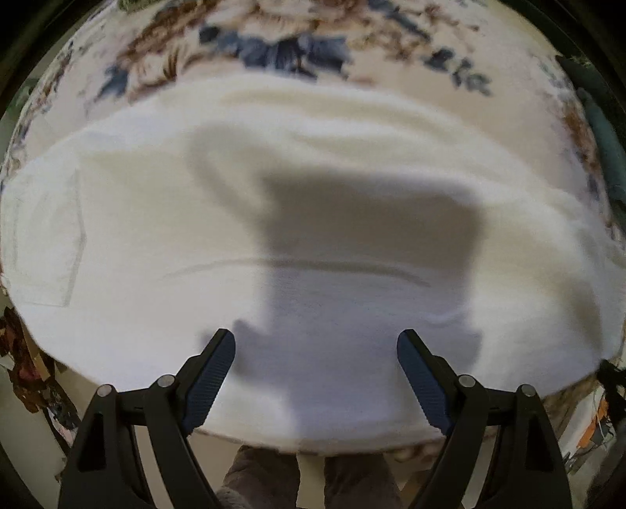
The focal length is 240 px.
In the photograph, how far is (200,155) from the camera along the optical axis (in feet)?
0.387

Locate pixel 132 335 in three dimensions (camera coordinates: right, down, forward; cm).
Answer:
(-12.4, 4.9, 12.5)

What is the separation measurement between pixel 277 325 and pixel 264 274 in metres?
0.028

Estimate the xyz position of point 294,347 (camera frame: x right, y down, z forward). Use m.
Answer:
(-0.011, 0.045, 0.124)

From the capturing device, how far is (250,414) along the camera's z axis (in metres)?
0.124

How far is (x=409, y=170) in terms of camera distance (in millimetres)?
120

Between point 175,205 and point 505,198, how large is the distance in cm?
21.0

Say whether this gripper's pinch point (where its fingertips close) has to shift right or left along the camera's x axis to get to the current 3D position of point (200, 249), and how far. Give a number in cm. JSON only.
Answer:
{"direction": "left", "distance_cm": 6.3}

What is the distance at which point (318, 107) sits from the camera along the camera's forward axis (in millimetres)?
119

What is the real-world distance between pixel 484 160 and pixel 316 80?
0.121 metres

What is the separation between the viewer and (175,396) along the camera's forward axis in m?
0.062

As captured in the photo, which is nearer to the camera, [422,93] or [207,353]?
[207,353]

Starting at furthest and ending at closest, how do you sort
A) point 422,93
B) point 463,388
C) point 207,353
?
point 422,93, point 207,353, point 463,388

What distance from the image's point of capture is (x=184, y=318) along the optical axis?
124 millimetres

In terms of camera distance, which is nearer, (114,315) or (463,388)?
(463,388)

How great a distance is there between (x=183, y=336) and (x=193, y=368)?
5.6 cm

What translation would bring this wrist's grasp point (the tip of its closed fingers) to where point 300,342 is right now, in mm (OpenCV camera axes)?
(-7, 7, -6)

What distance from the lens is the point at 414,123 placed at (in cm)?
11.9

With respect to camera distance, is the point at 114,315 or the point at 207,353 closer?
the point at 207,353

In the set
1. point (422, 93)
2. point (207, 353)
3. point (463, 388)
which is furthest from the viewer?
point (422, 93)

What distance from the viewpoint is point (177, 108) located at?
11.8cm

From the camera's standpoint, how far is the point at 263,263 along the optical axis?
124mm

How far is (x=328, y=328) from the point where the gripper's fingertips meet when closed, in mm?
10

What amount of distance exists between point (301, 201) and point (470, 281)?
11.1cm

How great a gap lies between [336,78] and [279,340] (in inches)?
6.45

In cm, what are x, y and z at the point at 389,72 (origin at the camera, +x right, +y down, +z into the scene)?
(5.2, -13.2, 11.9)
